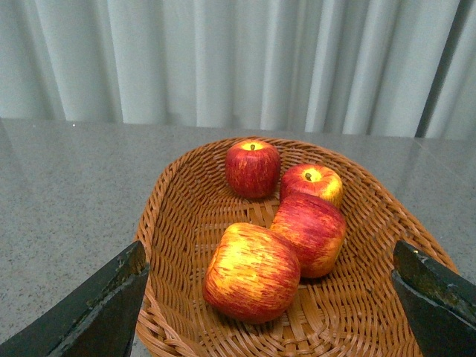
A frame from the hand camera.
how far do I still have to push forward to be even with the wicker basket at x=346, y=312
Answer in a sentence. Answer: Depth-wise, along the approach, the wicker basket lies in front of the fingers by 3.0 in.
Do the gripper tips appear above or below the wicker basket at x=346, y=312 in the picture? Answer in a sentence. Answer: In the picture, the gripper tips are above the wicker basket at x=346, y=312.
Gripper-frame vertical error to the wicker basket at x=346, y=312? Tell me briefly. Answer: You'd move 5.5 in down.
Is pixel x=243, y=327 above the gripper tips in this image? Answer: No.
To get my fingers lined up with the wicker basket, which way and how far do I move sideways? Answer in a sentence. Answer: In the left-right direction, the wicker basket is displaced from the claw by 3.1 in to the right.
